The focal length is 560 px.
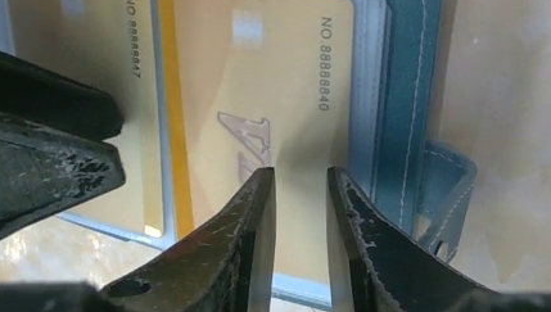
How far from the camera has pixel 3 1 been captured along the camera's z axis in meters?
0.179

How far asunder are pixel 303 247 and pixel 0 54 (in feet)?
0.333

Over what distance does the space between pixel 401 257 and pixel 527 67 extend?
0.064 meters

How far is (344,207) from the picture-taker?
0.113 m

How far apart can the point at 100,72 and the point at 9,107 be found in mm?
27

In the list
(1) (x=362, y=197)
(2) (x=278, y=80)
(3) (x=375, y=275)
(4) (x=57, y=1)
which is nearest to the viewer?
(3) (x=375, y=275)

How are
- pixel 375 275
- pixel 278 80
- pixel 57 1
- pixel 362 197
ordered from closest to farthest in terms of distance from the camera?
pixel 375 275 < pixel 362 197 < pixel 278 80 < pixel 57 1

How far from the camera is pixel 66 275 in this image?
23.9 cm

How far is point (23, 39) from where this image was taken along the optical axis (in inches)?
7.13

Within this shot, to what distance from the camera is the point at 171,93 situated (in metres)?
0.162

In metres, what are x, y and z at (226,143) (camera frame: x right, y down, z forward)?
(-0.014, -0.004, 0.160)

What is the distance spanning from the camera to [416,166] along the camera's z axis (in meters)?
0.140

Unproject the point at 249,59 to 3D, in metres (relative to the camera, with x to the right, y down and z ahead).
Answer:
(-0.007, -0.026, 0.146)

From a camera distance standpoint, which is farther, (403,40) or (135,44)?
(135,44)

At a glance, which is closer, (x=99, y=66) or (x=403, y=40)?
(x=403, y=40)

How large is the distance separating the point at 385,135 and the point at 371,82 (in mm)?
14

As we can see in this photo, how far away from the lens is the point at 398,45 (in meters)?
0.130

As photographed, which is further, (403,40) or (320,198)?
(320,198)

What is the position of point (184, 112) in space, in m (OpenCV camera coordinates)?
(-0.026, -0.013, 0.162)

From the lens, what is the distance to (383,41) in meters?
0.130

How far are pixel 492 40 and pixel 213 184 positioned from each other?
88 mm

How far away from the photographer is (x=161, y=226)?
18.6 cm

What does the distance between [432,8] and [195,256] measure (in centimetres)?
7.7
